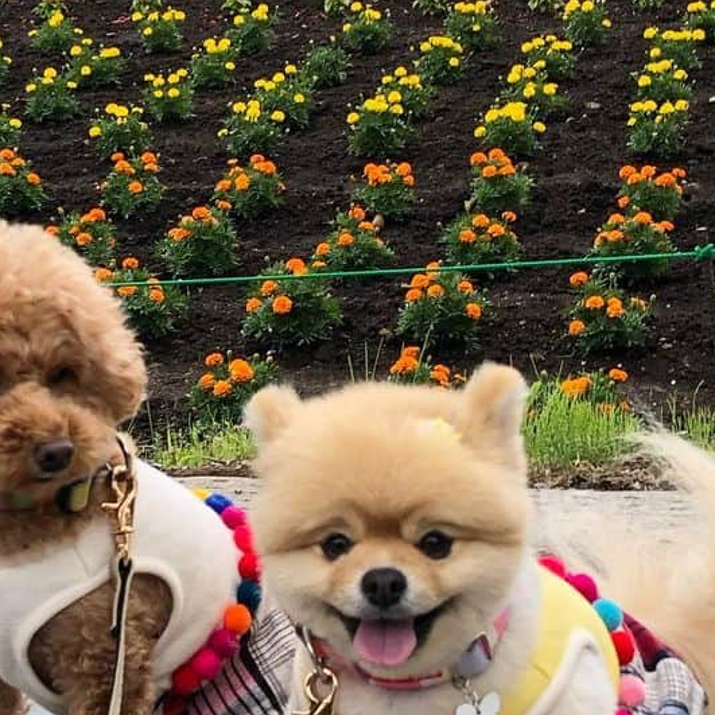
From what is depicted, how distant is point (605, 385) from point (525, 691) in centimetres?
273

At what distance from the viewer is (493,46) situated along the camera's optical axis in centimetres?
822

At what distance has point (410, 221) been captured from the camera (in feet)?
20.2

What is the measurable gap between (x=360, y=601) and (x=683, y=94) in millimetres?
5648

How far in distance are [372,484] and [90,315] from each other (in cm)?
60

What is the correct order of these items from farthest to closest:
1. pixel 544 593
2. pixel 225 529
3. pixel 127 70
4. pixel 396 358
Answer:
pixel 127 70
pixel 396 358
pixel 225 529
pixel 544 593

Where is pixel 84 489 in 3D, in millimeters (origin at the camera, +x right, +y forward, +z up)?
(-418, 2222, -200)

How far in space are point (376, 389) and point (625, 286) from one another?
366cm

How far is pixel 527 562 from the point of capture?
6.73ft

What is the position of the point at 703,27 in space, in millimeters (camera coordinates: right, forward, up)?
(1945, 7905, 1851)

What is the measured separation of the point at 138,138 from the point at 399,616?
5.56 metres

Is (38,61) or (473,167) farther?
(38,61)

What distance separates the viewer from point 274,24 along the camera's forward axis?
8961 millimetres

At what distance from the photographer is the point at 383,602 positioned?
1.83 metres

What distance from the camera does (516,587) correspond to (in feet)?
6.58

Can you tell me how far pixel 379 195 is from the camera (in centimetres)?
616

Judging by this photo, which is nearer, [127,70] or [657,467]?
[657,467]

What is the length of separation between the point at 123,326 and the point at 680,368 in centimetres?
300

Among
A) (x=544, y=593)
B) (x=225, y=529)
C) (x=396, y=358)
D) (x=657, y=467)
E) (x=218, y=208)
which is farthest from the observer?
(x=218, y=208)

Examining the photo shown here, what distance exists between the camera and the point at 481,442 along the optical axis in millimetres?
1936

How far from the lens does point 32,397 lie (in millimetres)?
2140

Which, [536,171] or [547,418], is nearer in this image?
[547,418]

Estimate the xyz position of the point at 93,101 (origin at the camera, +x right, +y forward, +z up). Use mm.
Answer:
(-1485, 8001, 1440)
